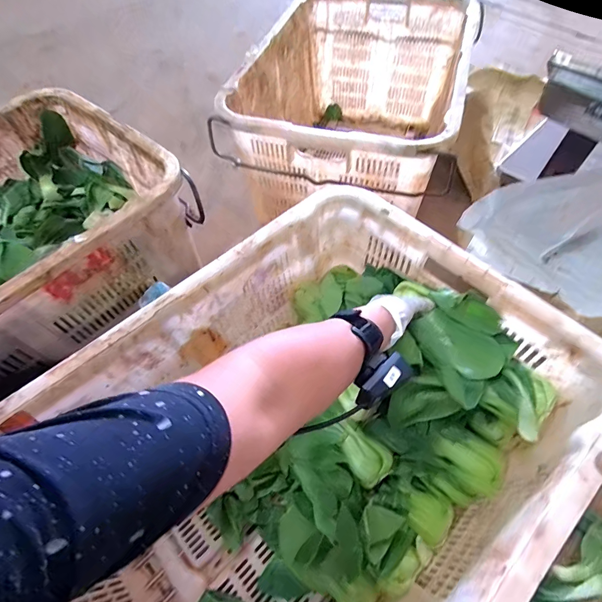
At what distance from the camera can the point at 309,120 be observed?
3.998 feet

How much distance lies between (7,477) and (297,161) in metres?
0.685

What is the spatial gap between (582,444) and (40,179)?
1008 mm

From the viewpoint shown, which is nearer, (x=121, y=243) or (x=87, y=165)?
(x=121, y=243)

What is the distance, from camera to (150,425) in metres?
0.206

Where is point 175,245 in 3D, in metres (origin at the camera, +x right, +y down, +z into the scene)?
(-0.244, -0.108, 0.713)

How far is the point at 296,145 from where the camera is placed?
69.8cm

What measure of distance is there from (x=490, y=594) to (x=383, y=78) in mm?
1280

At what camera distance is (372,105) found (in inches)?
47.81

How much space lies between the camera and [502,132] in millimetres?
1144

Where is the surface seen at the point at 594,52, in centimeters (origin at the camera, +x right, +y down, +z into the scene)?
(111.5, -94.3, 133.8)

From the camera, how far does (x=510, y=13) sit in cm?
158.8

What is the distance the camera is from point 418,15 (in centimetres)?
99.0

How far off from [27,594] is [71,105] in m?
0.883

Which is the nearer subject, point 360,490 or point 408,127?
point 360,490

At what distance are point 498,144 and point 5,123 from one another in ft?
4.134

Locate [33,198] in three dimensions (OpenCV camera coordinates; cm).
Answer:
(-53.5, -20.6, 74.0)

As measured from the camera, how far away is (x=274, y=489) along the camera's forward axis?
0.643m

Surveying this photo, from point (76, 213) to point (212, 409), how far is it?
701 millimetres

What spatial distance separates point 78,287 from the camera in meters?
0.575

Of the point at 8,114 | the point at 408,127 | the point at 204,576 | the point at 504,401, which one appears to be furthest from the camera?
the point at 408,127

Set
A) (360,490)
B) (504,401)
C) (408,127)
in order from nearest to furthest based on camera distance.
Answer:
(504,401) → (360,490) → (408,127)

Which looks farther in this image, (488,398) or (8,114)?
(8,114)
